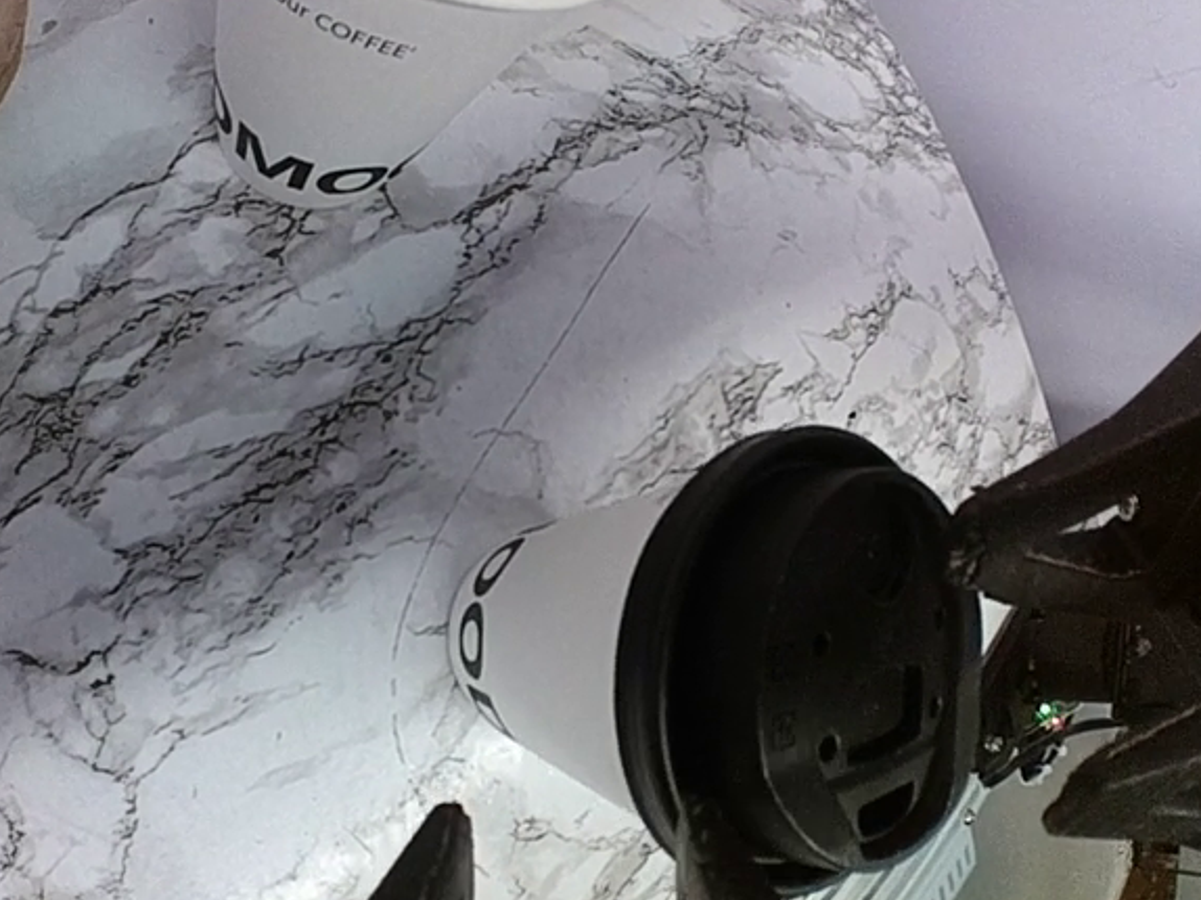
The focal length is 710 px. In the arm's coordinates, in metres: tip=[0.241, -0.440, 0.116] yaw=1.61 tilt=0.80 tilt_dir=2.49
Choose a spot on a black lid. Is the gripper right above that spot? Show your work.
Black lid: pixel (798, 660)
Spot straight below the gripper: (367, 711)
Error right in the image ≈ 0.029 m
Error up in the image ≈ 0.024 m
Image right, in the arm's axes = (cos(yaw), sin(yaw)) = (cos(1.61), sin(1.61)) = (-0.039, 0.999)
Image up, in the arm's axes = (-sin(yaw), cos(yaw)) = (-0.999, -0.039)
Move = error right × image right + error up × image up = 0.029 × (-0.039, 0.999) + 0.024 × (-0.999, -0.039) = (-0.025, 0.028) m
New position = tip + move = (0.241, -0.440) + (-0.025, 0.028) = (0.216, -0.412) m
Length of the move = √((-0.025)² + 0.028²) = 0.038 m
Lined up (within 0.02 m)? 0.038 ≥ 0.02, so no
